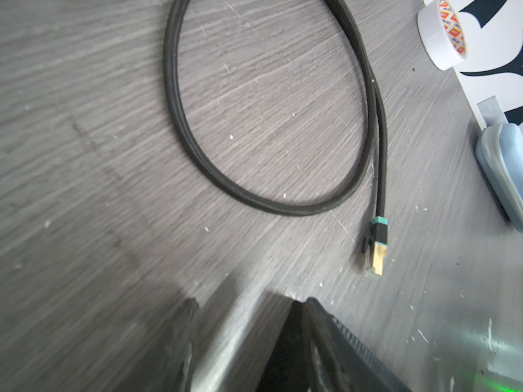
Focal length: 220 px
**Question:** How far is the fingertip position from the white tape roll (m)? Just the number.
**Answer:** 0.415

